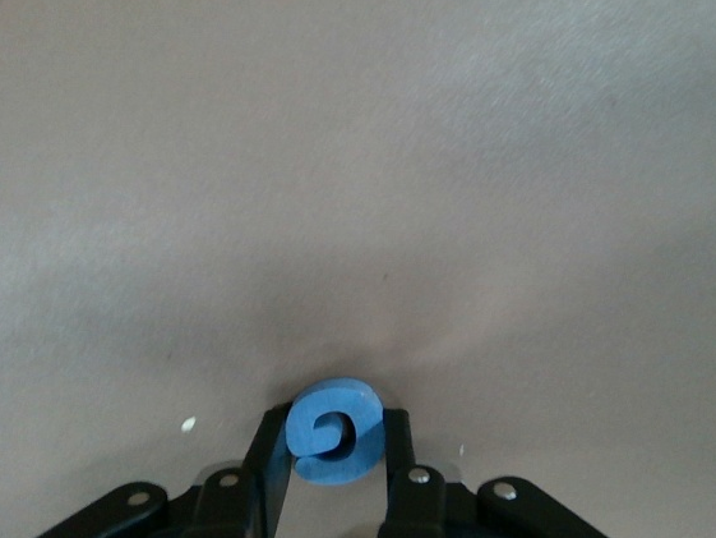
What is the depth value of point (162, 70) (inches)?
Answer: 5.7 inches.
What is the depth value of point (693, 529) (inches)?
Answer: 6.3 inches.
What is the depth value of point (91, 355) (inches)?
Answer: 6.2 inches.
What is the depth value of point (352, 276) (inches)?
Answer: 6.0 inches.
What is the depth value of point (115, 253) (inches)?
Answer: 6.0 inches.
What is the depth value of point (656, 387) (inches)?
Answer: 6.1 inches.
